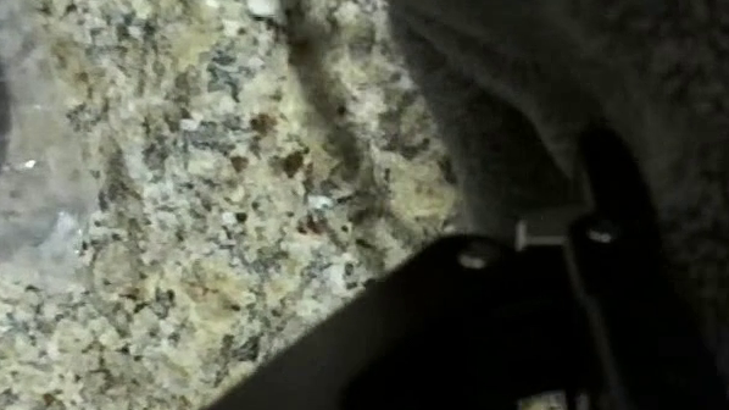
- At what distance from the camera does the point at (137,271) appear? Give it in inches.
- Around 13.1 in.
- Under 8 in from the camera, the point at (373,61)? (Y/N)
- N
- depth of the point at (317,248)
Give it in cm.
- 31.2 cm, roughly.
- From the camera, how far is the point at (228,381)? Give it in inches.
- Around 4.0 in.
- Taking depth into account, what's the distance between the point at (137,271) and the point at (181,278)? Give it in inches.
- Close to 0.6 in.
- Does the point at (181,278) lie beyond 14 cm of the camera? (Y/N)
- Y
